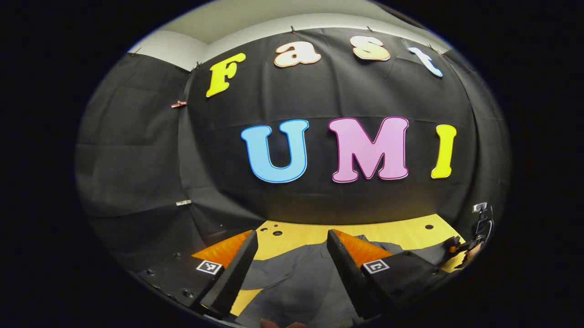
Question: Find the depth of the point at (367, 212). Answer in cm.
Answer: 64.7cm

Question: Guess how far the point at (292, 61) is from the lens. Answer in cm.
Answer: 54.6cm

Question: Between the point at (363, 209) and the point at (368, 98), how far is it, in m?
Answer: 0.599m

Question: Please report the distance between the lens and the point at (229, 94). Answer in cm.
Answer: 64.8cm

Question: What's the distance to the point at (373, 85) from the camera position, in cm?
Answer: 47.5cm

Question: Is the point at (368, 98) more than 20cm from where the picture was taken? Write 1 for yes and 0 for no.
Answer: 1

